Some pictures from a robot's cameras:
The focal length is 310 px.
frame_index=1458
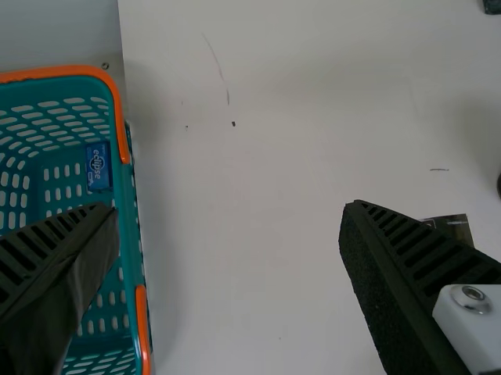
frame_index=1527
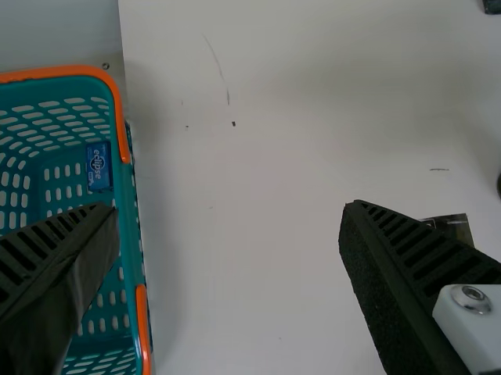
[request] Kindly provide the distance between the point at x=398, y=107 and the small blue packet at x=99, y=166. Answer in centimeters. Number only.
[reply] 44.7
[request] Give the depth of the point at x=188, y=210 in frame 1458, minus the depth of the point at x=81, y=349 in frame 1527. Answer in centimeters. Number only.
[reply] -9.2
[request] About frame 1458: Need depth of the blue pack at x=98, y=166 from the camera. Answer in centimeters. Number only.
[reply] 48.9
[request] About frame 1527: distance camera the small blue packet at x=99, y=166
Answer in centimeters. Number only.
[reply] 48.9
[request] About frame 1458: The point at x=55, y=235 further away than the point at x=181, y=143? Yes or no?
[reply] no
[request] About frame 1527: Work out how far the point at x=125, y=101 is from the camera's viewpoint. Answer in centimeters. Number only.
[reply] 38.9
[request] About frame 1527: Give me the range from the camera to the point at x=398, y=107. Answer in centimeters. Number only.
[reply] 38.2
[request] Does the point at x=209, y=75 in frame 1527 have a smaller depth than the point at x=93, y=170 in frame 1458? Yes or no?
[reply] yes
